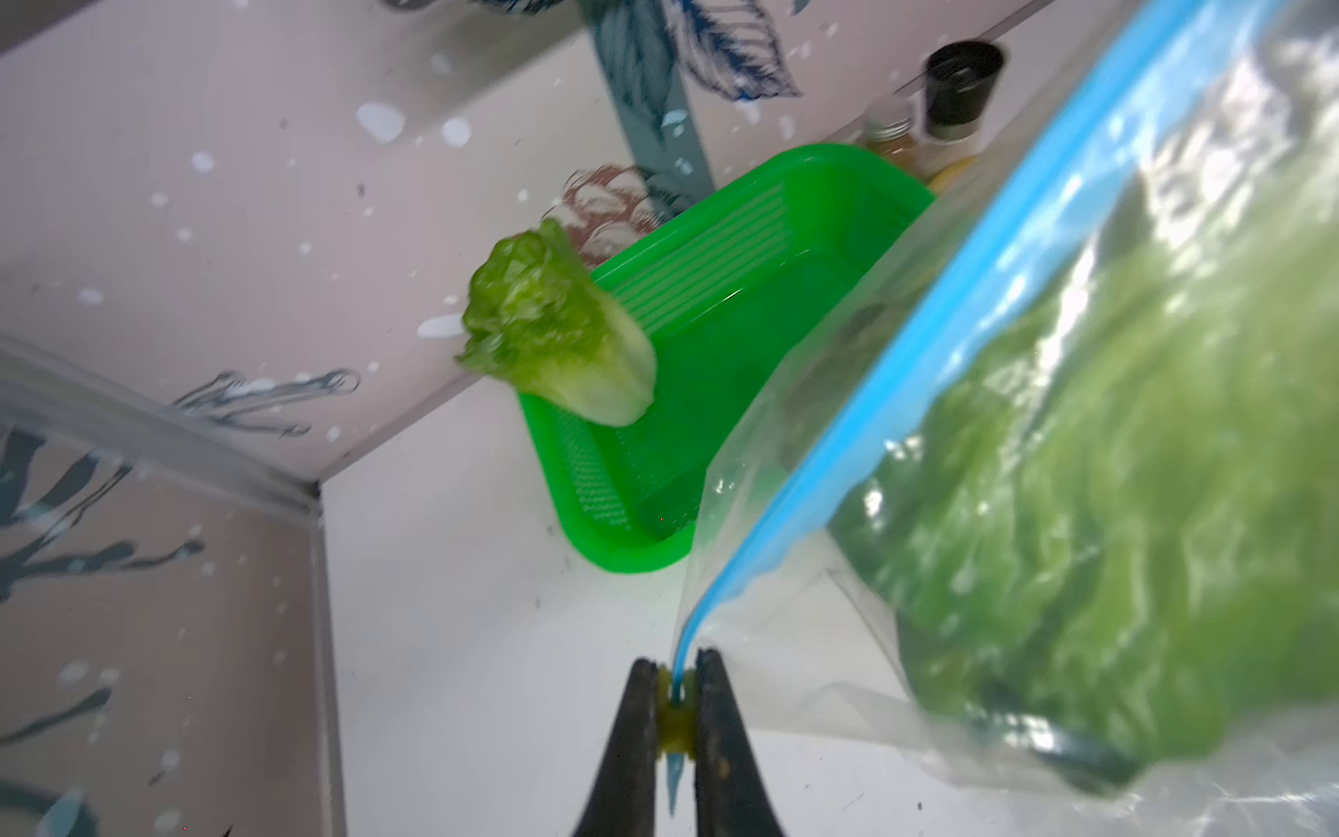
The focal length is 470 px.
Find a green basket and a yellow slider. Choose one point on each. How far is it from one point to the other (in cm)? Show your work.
Green basket: pixel (725, 347), depth ≈ 48.1 cm
Yellow slider: pixel (678, 718), depth ≈ 8.3 cm
Gap across the image ≈ 12.4 cm
Depth gap = 48.1 - 8.3 = 39.8 cm
Straight-line distance = sqrt(gap across the image^2 + depth gap^2) = sqrt(12.4^2 + 39.8^2) = 41.7 cm
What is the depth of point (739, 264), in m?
0.492
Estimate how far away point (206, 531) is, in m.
0.474
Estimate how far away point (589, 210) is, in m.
0.554
